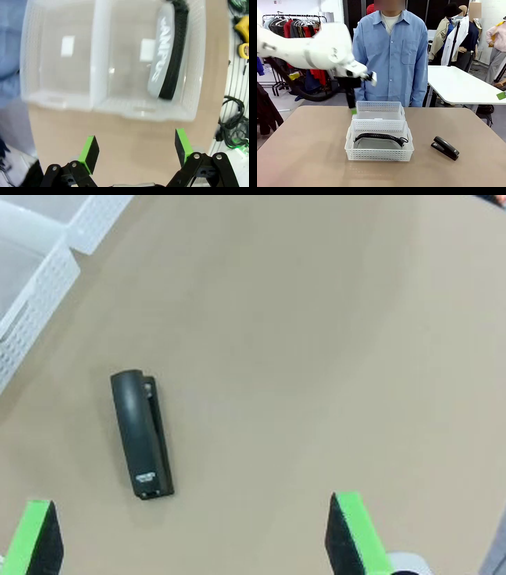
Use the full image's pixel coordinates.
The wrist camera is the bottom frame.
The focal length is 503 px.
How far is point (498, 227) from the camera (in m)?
0.48
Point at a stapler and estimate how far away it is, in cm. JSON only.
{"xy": [139, 435], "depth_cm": 43.9}
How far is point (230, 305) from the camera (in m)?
0.51
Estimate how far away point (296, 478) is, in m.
0.44
